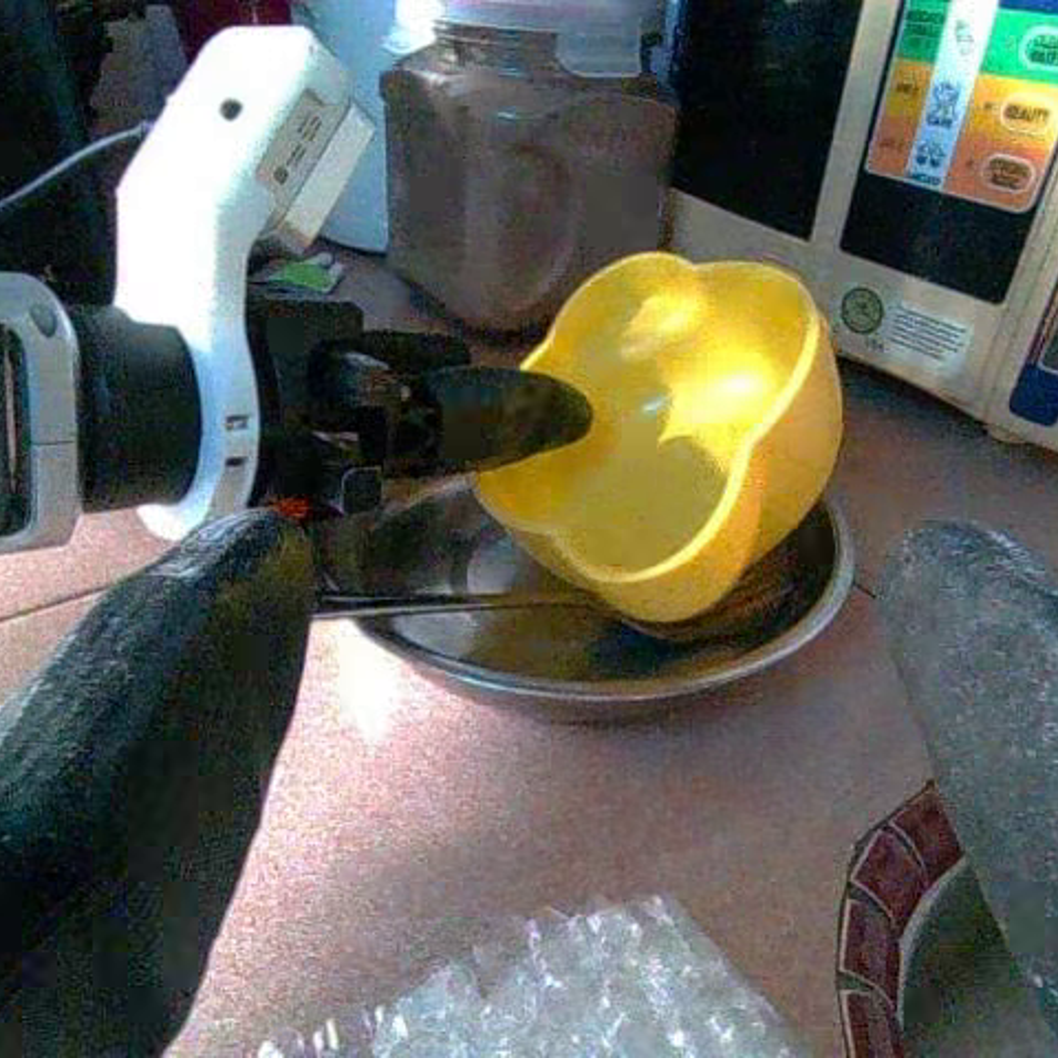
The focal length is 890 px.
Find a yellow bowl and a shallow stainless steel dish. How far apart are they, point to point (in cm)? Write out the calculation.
Yellow bowl: pixel (699, 362), depth ≈ 28.1 cm
Shallow stainless steel dish: pixel (558, 662), depth ≈ 24.8 cm
Difference in the image plane ≈ 10.1 cm
Depth difference = 28.1 − 24.8 = 3.3 cm
Total distance = √(difference in the image plane² + depth difference²) = √(10.1² + 3.3²) = 10.6 cm
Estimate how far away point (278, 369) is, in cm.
19.5
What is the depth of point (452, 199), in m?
0.388
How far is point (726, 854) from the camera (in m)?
0.203
